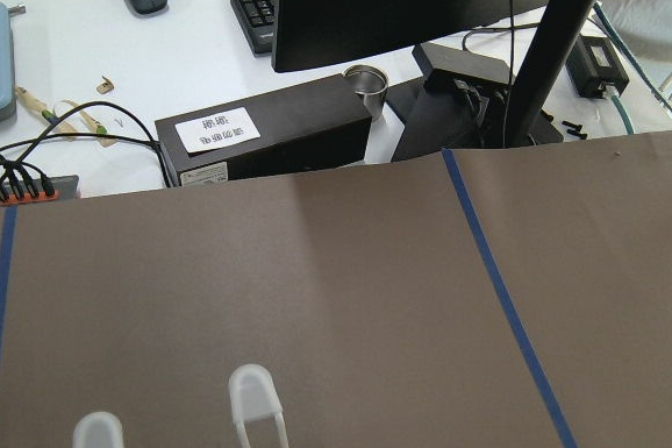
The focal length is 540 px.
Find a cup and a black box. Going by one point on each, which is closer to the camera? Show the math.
Cup: pixel (369, 82), depth ≈ 65.9 cm
Black box: pixel (312, 125), depth ≈ 58.8 cm
Depths: 58.8 < 65.9
Answer: black box
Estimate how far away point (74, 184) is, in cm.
58.6
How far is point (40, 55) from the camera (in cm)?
72.3
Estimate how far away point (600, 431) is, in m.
0.390
